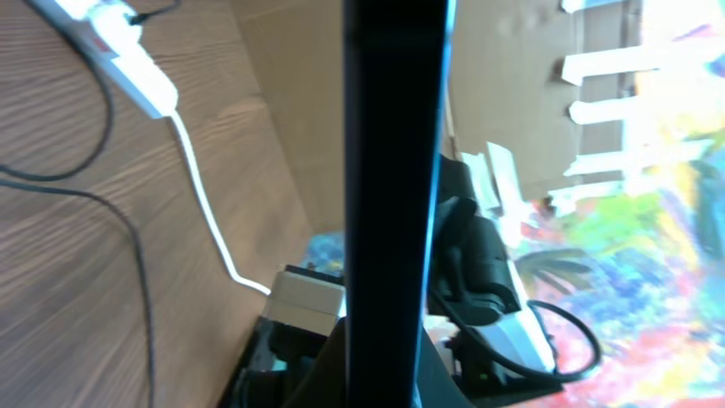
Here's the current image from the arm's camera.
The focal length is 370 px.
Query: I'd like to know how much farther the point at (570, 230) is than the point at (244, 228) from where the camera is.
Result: ~294 millimeters
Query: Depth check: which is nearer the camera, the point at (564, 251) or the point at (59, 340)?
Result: The point at (59, 340)
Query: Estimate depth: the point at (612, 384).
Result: ~1218 millimeters
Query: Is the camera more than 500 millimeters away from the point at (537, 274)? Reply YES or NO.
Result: YES
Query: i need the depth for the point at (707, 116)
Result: ~866 millimeters
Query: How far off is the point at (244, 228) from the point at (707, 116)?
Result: ~1092 millimeters
